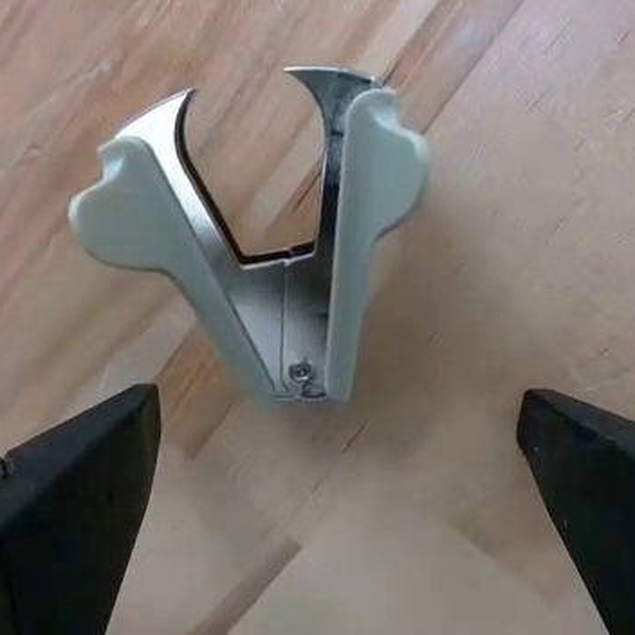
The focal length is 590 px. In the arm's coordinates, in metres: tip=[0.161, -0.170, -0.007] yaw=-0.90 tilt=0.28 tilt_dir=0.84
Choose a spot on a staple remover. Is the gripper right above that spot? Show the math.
Staple remover: pixel (262, 307)
Where the gripper would land: (340, 413)
Offset right in the image ≈ -0.013 m
Offset up in the image ≈ 0.021 m
Image right, in the arm's axes = (cos(yaw), sin(yaw)) = (cos(-0.90), sin(-0.90)) = (0.622, -0.783)
Image up, in the arm's axes = (-sin(yaw), cos(yaw)) = (0.783, 0.622)
Move = offset right * image right + offset up * image up = -0.013 * (0.622, -0.783) + 0.021 * (0.783, 0.622) = (0.008, 0.023) m
New position = tip + move = (0.161, -0.170) + (0.008, 0.023) = (0.169, -0.147) m
Length of the move = sqrt(0.008^2 + 0.023^2) = 0.024 m
Lined up (within 0.02 m)? 0.024 >= 0.02, so no
